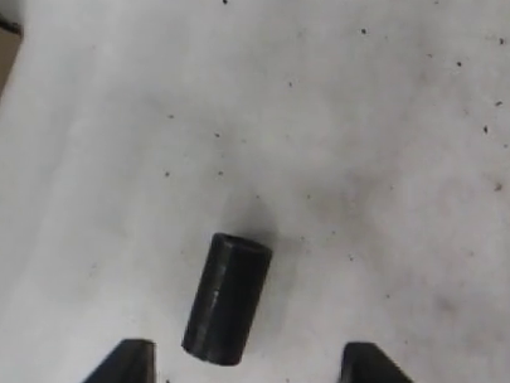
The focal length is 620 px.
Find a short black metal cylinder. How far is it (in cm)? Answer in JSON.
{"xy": [228, 300], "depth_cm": 17.3}
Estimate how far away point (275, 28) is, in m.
0.181
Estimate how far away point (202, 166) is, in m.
0.187
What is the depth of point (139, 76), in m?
0.190
